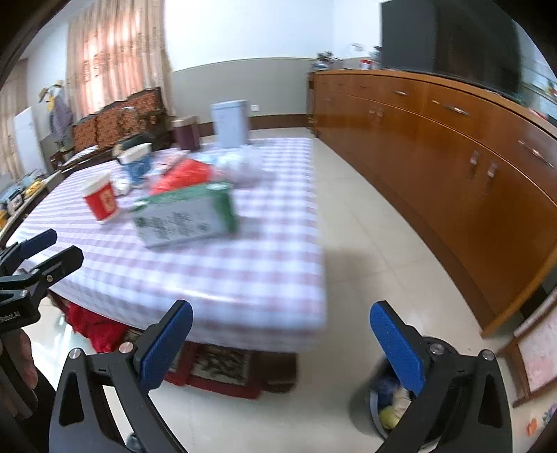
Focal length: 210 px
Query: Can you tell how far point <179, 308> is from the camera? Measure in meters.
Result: That's 0.094 meters.
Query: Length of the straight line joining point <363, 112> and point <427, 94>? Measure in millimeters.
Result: I'd say 586 millimeters.
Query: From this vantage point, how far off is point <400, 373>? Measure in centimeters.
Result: 6.8 centimeters.
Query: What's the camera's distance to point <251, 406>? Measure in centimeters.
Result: It's roughly 43.1 centimeters from the lens.
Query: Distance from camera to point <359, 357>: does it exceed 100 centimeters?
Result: no
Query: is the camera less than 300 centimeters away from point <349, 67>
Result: yes
